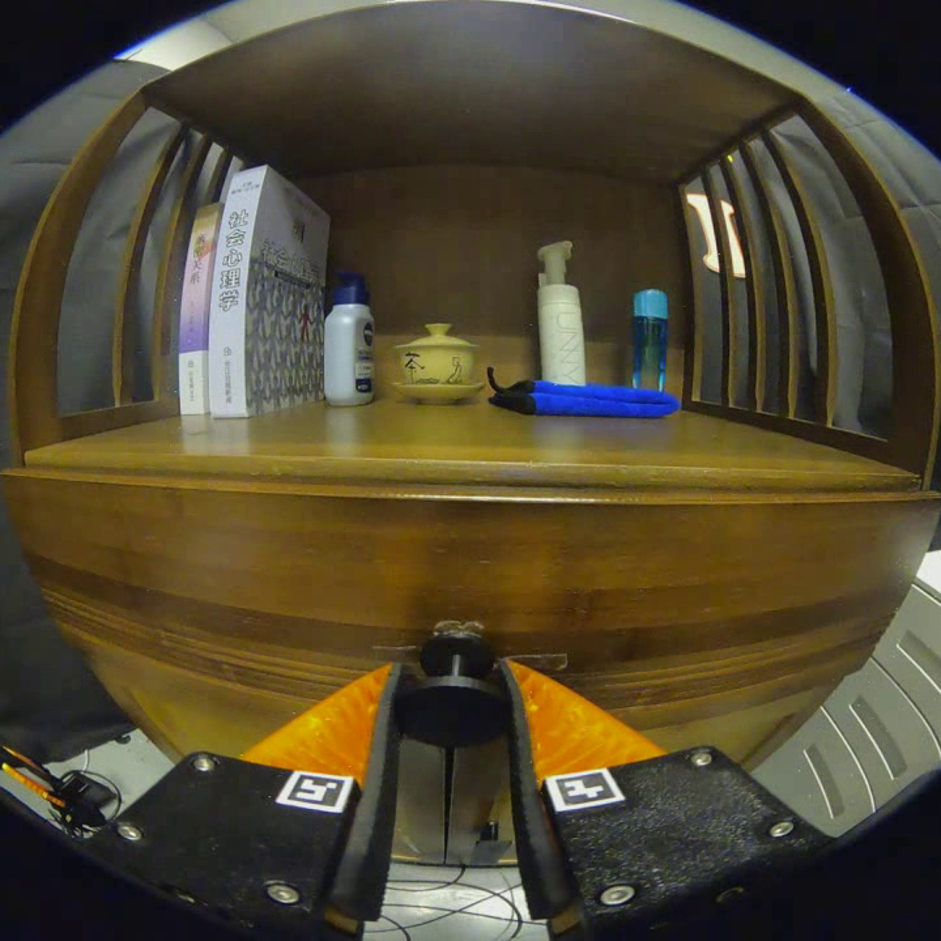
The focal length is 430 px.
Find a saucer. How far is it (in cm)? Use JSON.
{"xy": [441, 395], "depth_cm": 36.7}
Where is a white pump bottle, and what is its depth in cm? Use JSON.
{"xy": [560, 320], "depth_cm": 37.2}
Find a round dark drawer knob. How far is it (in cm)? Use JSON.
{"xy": [452, 707], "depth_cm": 11.4}
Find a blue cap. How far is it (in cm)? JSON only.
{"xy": [352, 292], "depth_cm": 33.3}
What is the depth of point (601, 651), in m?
0.157
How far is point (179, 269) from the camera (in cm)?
27.7
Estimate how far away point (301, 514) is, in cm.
14.9
